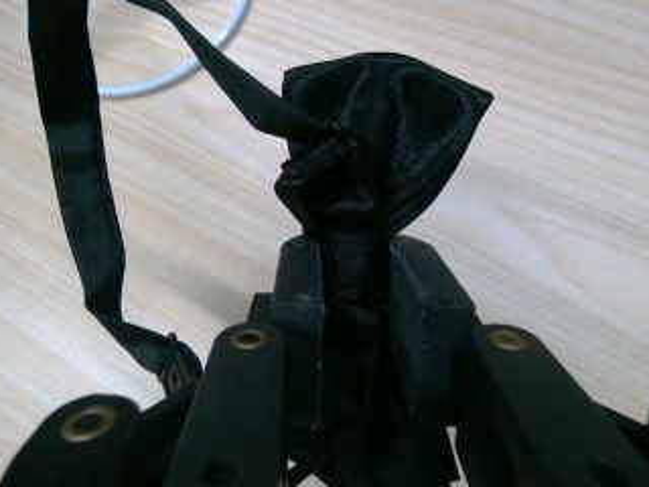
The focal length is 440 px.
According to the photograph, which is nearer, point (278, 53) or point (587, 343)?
point (587, 343)

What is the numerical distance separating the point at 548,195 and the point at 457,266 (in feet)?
0.167

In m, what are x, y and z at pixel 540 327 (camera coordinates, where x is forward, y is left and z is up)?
(0.180, -0.087, -0.034)

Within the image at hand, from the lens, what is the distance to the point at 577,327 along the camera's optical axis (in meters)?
0.178

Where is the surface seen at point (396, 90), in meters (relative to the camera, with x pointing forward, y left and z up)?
(0.092, -0.015, 0.032)

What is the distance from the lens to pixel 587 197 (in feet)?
0.624

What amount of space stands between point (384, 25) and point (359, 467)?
0.210 m

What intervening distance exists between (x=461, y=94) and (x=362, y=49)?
14.9cm

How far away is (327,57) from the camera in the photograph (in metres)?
0.225

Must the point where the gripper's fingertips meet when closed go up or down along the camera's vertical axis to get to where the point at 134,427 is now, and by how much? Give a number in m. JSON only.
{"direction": "down", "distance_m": 0.018}

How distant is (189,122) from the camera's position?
225mm

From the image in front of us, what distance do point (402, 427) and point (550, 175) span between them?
0.500ft

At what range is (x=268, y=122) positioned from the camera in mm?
95

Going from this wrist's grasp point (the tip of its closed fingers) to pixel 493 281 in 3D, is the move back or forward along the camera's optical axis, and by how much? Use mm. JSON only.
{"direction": "forward", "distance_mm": 74}

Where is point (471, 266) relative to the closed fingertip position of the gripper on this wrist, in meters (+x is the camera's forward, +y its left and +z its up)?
(0.076, -0.056, -0.003)

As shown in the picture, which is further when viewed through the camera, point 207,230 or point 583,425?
point 207,230

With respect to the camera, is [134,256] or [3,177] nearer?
[134,256]

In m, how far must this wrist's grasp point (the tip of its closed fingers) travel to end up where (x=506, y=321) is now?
0.100

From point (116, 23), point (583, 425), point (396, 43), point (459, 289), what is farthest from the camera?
point (116, 23)

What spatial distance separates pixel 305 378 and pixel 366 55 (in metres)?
0.067

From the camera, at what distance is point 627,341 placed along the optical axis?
0.175 metres

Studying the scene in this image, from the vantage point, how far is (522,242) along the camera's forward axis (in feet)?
0.620

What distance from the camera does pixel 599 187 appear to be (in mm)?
191

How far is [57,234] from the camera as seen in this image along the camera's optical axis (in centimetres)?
21.7

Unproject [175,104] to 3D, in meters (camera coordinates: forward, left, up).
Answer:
(0.229, 0.078, 0.073)

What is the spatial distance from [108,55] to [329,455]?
24.7 cm

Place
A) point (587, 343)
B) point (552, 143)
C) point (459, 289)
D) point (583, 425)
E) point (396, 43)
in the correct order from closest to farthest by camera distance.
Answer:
point (583, 425) < point (459, 289) < point (587, 343) < point (552, 143) < point (396, 43)
